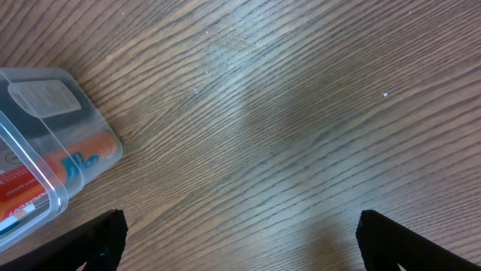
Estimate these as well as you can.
Q: The container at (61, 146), left of the hand or right of it?
A: Left, I think.
Q: Determine the axial distance between the fingertips and the container.
A: The container is 98 millimetres ahead.
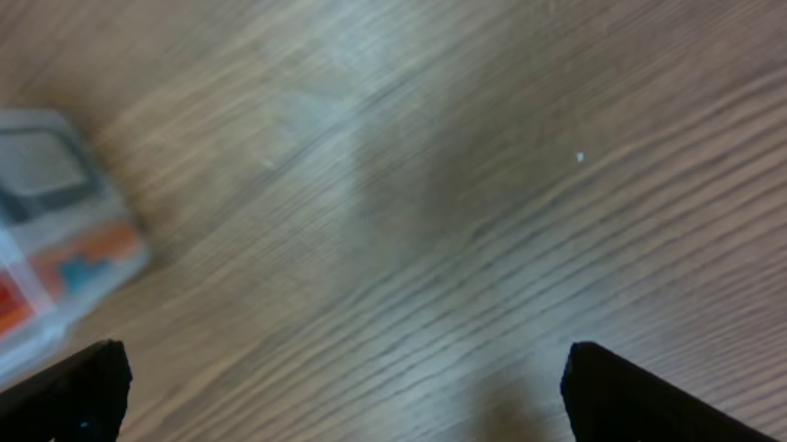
Q: The container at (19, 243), left of the hand or right of it?
A: Left, I think.
Q: Determine the axial distance between the fingertips and the container.
A: The container is 108 millimetres ahead.
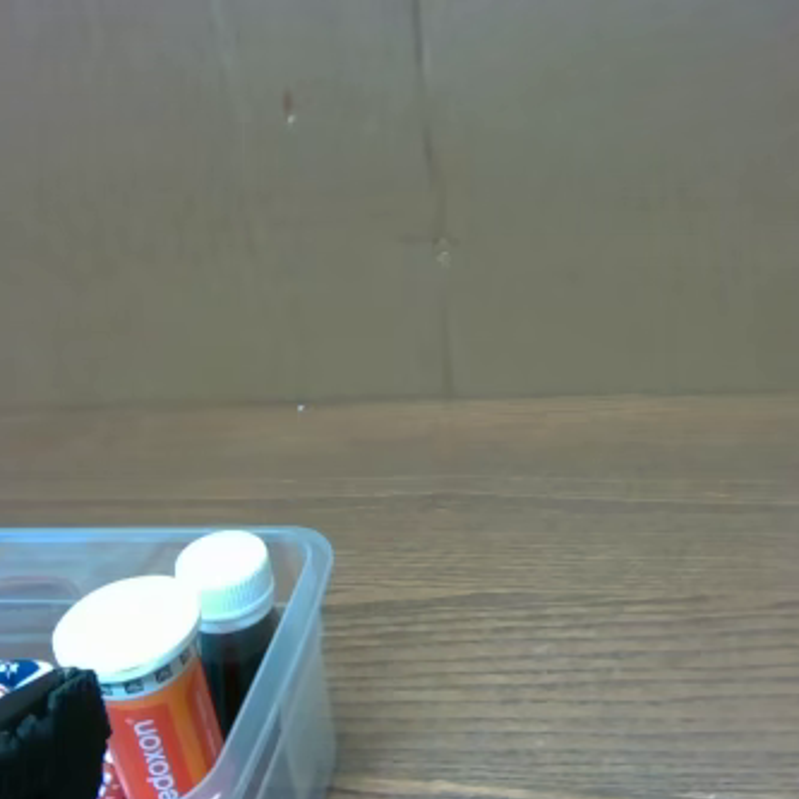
Q: The bottle at (221, 562), left of the hand or right of it?
A: Left, I think.
Q: Determine the axial distance between the fingertips and the bottle at (221, 562).
A: The bottle at (221, 562) is 141 millimetres ahead.
